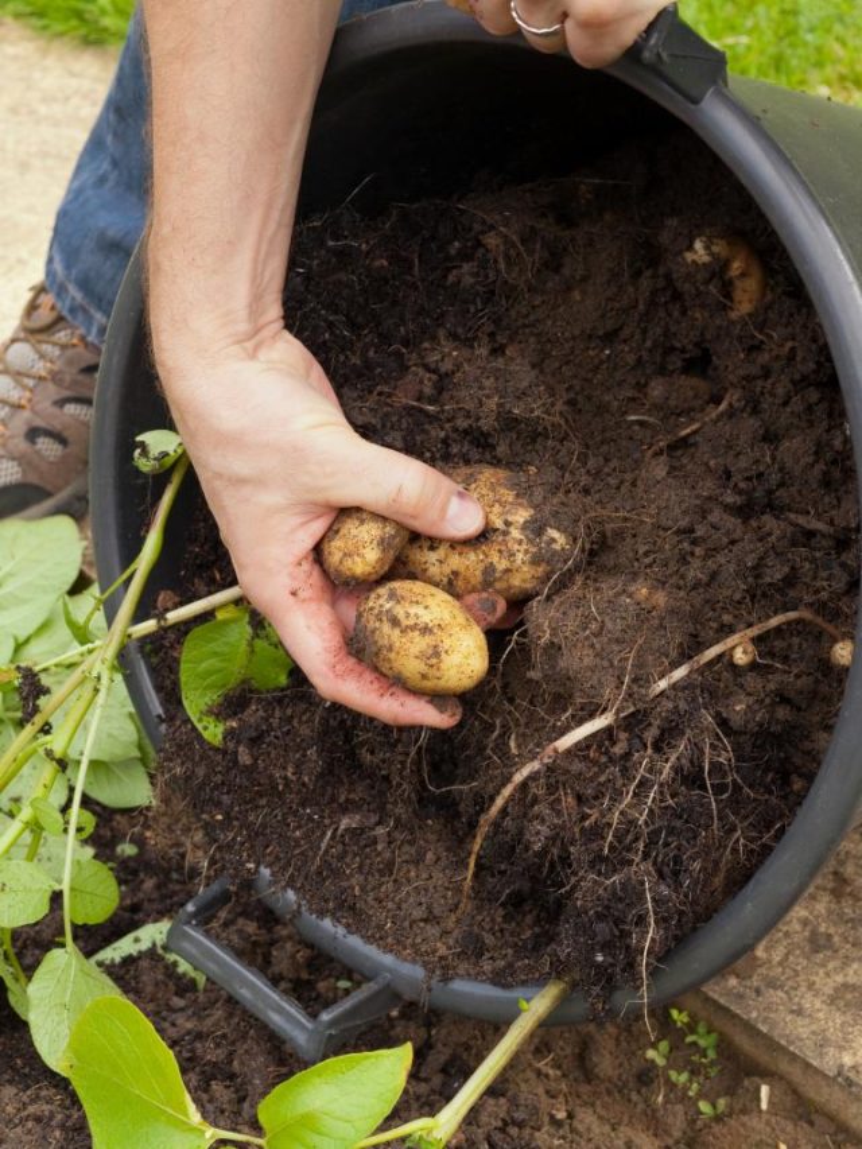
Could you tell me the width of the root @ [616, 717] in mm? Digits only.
5
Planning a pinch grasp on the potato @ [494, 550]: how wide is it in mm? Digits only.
57
